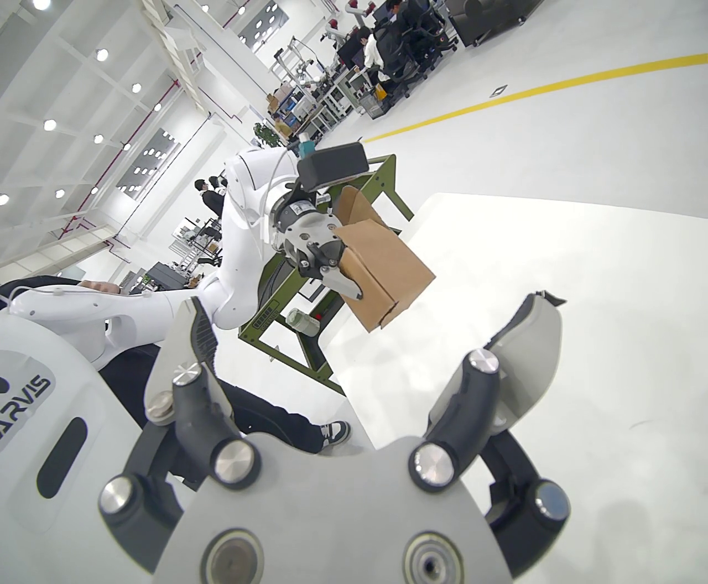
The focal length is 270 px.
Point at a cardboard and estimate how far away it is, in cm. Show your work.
Position in the image: (389, 274)
Opposite edges: (335, 230), (406, 309)
Apparent span = √((406 - 335)² + (309 - 230)²) = 106 px
Physical span ≈ 12.2 cm
Distance = focal length · physical span / apparent span = 270 · 12.2 / 106 = 31.1 cm
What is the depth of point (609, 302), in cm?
34.9
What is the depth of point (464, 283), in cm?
55.8
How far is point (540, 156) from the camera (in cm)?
144.3
